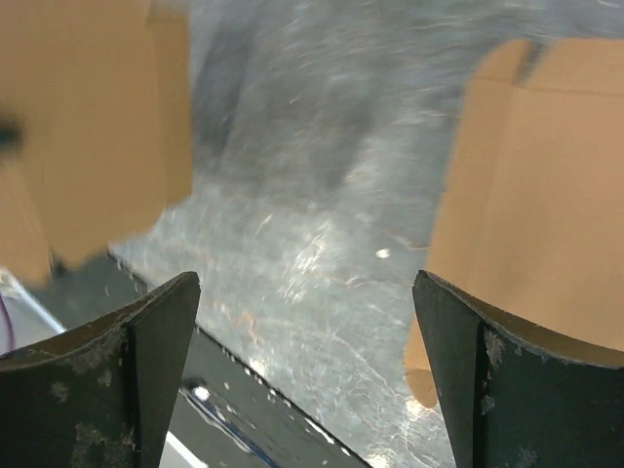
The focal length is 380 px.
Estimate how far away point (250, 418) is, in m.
0.336
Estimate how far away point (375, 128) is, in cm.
27.3
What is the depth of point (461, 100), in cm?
24.8
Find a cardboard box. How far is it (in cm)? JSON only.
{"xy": [94, 77], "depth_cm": 19.5}
